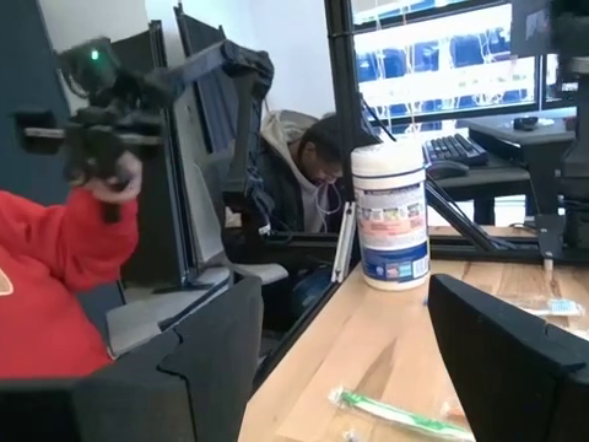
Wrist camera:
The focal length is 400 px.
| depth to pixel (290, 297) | 1.199m. |
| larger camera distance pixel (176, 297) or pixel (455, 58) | Pixel (455, 58). |
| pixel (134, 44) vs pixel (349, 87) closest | Pixel (349, 87). |
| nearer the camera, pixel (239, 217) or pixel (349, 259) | Pixel (349, 259). |
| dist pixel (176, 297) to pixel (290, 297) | 1.688m. |
